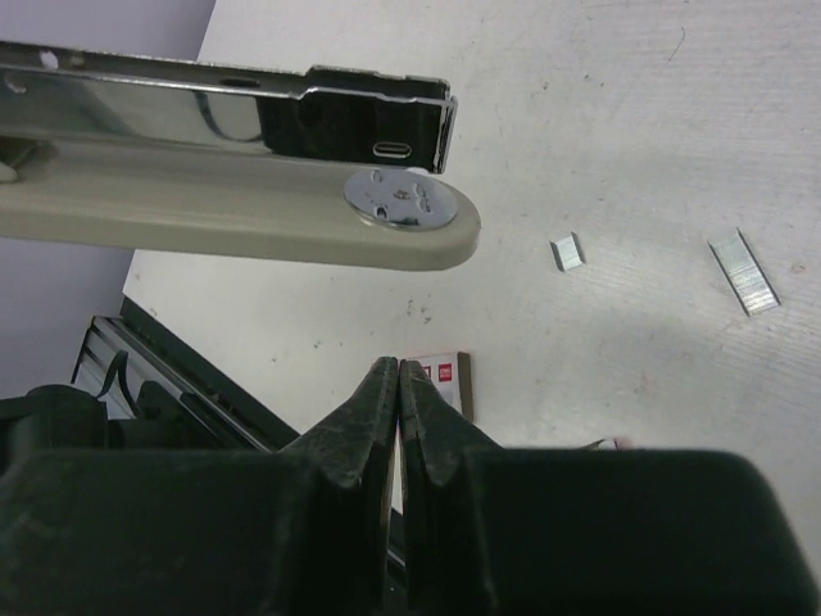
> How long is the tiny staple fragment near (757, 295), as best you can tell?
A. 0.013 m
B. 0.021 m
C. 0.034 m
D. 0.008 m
C. 0.034 m
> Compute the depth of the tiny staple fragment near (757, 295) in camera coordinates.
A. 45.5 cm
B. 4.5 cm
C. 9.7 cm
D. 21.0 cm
D. 21.0 cm
